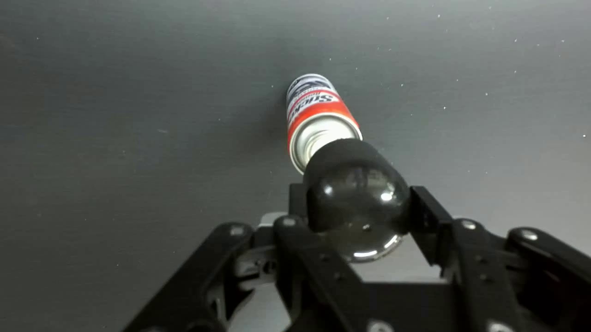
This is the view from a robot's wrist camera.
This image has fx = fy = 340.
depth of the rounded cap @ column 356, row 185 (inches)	6.0
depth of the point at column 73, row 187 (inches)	15.7
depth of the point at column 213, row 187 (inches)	16.0
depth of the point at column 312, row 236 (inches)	4.3
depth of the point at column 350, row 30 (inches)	13.3
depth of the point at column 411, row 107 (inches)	14.7
